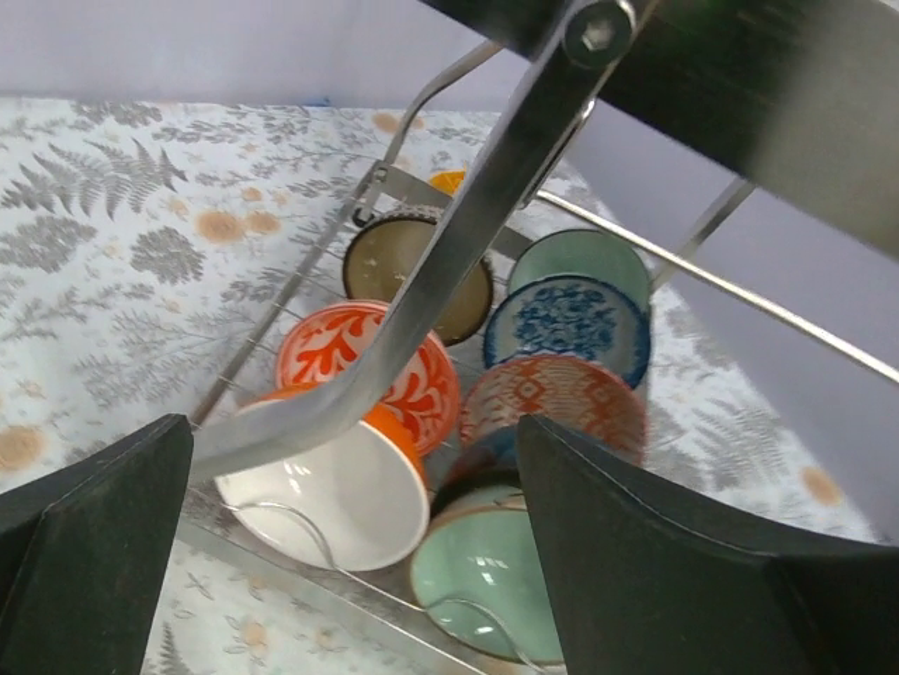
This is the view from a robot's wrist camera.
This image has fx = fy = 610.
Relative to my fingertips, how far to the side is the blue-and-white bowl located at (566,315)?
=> Right by 157 mm
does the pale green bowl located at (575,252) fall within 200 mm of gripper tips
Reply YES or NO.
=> NO
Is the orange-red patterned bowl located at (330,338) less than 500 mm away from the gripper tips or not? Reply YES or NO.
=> YES
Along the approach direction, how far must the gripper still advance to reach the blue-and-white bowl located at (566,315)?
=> 235 mm
